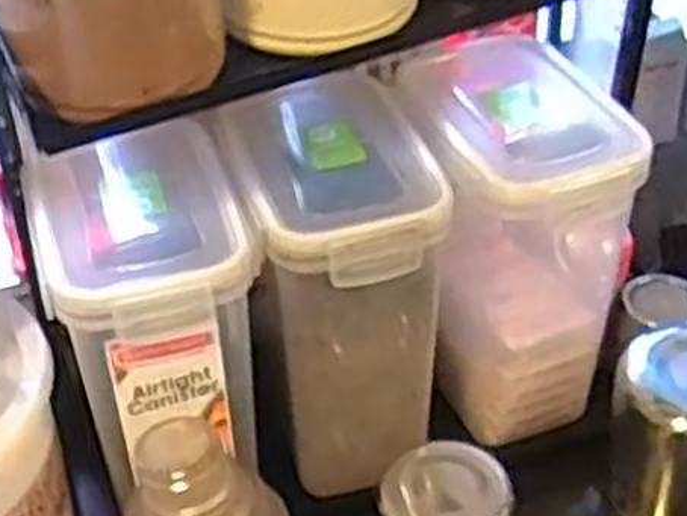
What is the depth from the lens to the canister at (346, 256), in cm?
65.6
